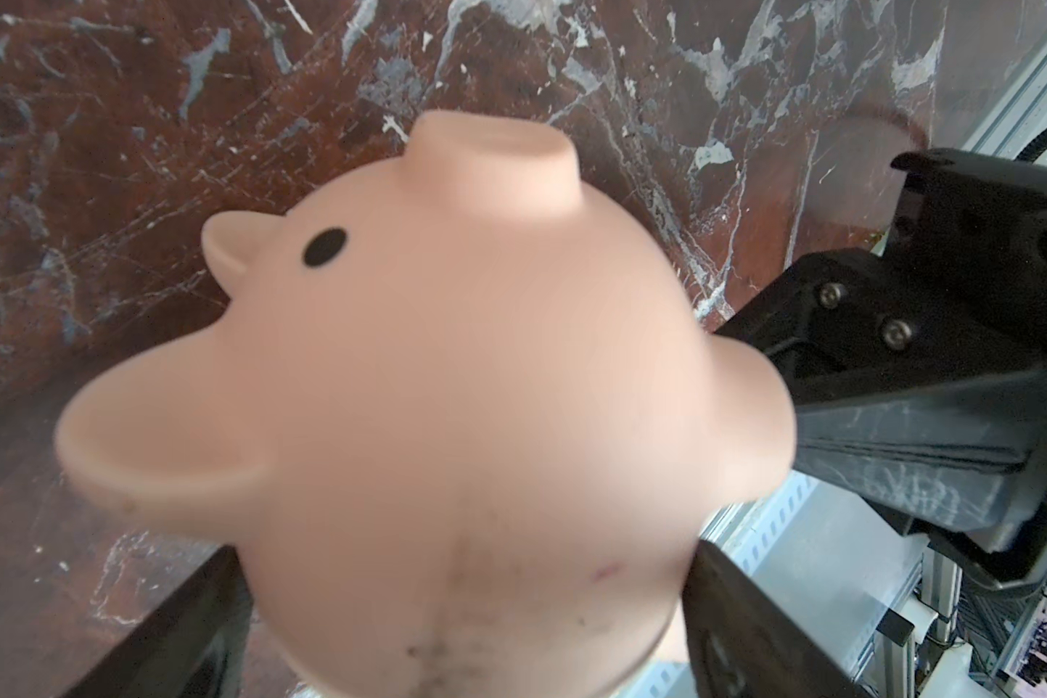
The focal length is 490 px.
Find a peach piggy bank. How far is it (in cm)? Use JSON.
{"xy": [461, 428], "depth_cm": 6.2}
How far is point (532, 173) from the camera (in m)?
0.072
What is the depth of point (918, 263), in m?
0.140
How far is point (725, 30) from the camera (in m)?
0.203
